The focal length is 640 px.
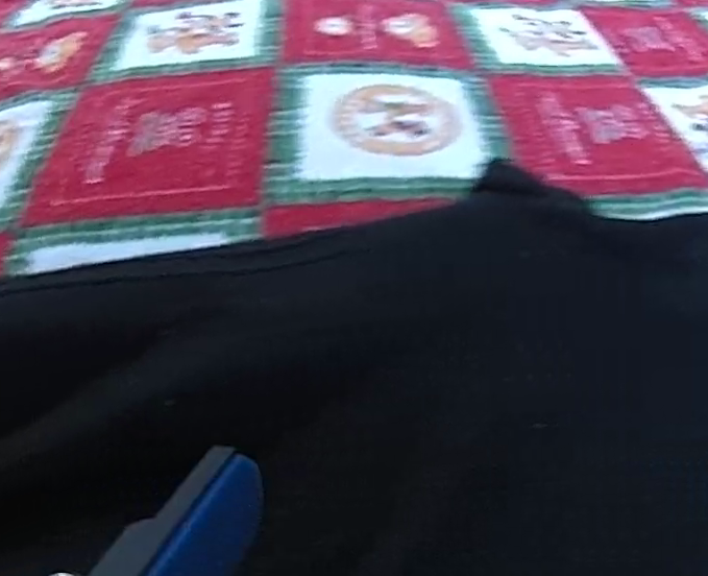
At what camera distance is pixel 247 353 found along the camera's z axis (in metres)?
0.165

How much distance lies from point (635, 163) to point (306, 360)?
169mm

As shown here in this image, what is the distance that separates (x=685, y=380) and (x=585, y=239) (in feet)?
0.170

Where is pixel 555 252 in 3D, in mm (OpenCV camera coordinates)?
(59, -11, 180)

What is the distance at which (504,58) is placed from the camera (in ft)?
1.010

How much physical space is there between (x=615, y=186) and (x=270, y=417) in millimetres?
163

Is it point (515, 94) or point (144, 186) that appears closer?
point (144, 186)

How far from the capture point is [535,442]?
156mm

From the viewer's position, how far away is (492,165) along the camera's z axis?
19.9 centimetres

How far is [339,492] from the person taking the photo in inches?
5.97

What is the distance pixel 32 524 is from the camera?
143 millimetres

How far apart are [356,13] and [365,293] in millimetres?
218

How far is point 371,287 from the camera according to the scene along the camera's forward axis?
17.6 centimetres

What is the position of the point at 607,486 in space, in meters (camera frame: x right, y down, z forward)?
(0.063, 0.052, 0.149)

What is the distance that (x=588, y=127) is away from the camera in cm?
26.3

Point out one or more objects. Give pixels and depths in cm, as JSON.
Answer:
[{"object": "quilt", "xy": [375, 51], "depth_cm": 29.8}]

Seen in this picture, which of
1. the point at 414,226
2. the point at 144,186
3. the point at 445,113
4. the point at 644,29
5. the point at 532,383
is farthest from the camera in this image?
the point at 644,29

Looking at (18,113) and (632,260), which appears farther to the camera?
(18,113)
